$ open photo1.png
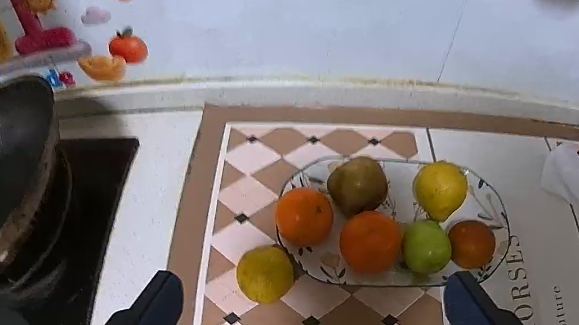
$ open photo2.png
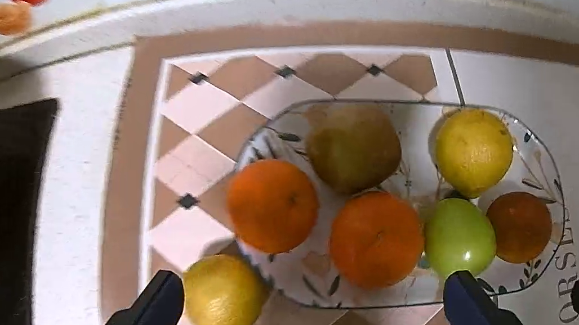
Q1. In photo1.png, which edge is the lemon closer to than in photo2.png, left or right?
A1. Left.

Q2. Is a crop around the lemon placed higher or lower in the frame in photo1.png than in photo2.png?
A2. Lower.

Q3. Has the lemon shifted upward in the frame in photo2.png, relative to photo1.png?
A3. Yes.

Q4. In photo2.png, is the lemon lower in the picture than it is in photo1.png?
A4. No.

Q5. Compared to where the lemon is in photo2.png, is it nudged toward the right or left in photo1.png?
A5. Left.

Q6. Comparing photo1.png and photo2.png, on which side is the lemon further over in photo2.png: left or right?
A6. Right.

